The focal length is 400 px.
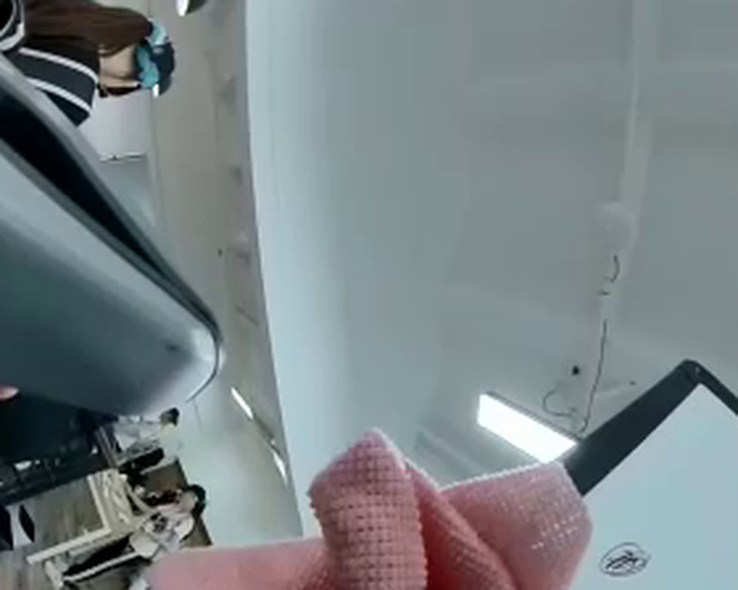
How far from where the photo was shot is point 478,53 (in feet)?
8.331

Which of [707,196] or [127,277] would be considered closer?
[127,277]

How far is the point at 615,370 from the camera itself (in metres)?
2.228

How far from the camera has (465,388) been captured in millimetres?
3343

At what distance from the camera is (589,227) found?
88.87 inches

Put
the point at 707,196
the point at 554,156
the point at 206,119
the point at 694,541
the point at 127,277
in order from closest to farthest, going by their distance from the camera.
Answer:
the point at 127,277, the point at 694,541, the point at 707,196, the point at 554,156, the point at 206,119

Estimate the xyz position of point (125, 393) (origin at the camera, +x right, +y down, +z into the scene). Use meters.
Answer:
(-0.055, 0.020, 0.080)

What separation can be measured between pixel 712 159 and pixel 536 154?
1.030 m

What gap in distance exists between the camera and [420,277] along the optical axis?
121.97 inches

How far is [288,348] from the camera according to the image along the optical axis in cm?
255.8

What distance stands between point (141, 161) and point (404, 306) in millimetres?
4972

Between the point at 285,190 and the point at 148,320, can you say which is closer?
the point at 148,320

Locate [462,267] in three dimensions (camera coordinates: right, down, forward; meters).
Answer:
(0.725, -0.229, 3.102)

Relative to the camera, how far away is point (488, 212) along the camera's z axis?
9.206 ft

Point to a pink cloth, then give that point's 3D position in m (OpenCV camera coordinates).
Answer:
[433, 536], at (0.017, 0.063, 0.090)

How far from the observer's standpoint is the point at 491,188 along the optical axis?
2742 mm

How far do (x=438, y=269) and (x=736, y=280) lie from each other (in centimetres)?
201.7

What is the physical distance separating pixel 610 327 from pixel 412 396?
6.034 feet
